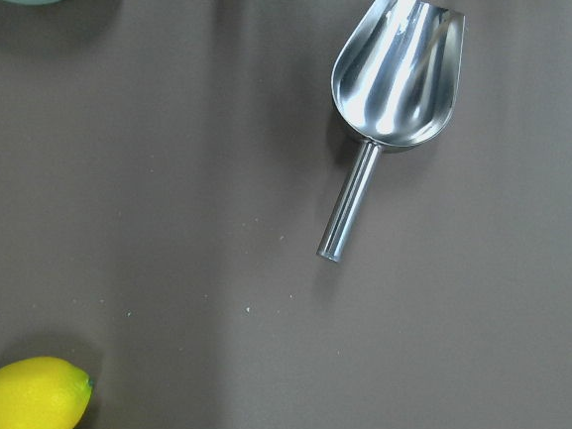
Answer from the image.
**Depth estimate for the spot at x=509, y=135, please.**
Roughly 386 millimetres from the viewpoint.

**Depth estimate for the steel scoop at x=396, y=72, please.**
Roughly 367 millimetres from the viewpoint.

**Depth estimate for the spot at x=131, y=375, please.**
Roughly 377 millimetres from the viewpoint.

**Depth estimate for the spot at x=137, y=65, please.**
Roughly 386 millimetres from the viewpoint.

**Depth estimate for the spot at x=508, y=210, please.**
Roughly 383 millimetres from the viewpoint.

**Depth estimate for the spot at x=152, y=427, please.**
Roughly 375 millimetres from the viewpoint.

